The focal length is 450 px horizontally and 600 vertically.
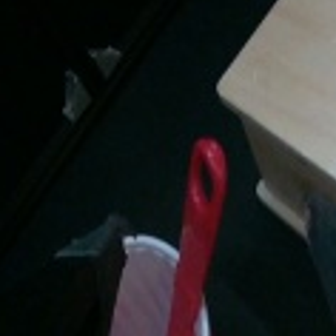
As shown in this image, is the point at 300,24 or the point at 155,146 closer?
the point at 300,24

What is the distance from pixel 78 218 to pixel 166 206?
9.4 cm

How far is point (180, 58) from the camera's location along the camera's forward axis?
483 millimetres

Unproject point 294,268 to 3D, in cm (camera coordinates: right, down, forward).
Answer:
(10.0, 6.0, 34.6)

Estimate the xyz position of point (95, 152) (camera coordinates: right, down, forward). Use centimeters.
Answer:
(-7.6, -1.2, 47.6)

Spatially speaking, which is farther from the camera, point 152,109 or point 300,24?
point 152,109

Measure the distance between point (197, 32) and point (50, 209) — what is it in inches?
8.31

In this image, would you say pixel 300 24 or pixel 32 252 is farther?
pixel 32 252

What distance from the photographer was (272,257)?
1.174 ft

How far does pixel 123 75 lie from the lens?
497mm

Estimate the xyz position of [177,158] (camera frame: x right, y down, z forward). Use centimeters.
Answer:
(1.0, -0.7, 43.2)

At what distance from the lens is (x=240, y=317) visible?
0.350 metres

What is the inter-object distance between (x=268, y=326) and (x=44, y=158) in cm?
27.1

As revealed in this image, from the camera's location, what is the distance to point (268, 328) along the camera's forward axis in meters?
0.336

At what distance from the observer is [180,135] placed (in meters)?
0.442

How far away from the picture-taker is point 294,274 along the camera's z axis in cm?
34.4

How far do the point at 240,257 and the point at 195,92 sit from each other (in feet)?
0.483

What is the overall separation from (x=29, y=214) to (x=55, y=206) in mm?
28

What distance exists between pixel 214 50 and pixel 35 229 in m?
0.232

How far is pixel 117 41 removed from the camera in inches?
19.98

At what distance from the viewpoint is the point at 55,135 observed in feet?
1.600
